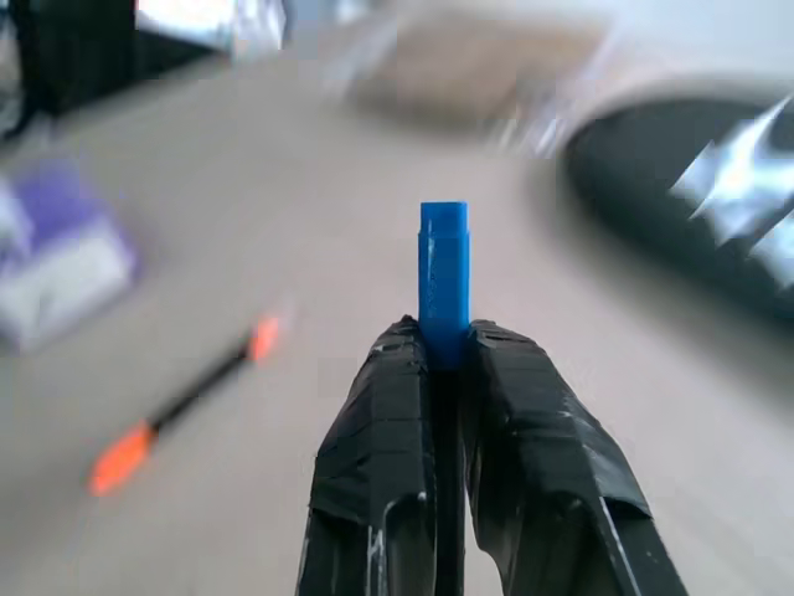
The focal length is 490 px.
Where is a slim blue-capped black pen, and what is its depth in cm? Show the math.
Position in the image: (442, 284)
Endpoints: (444, 201), (444, 368)
Size in pixels = 368 - 201 = 167 px
Actual size: about 3.1 cm
Distance from the camera = focal length * actual size / size in pixels = 490 * 3.1 / 167 = 9.1 cm
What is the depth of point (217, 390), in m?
0.27
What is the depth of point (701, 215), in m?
0.26
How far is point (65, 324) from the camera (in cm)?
30.8
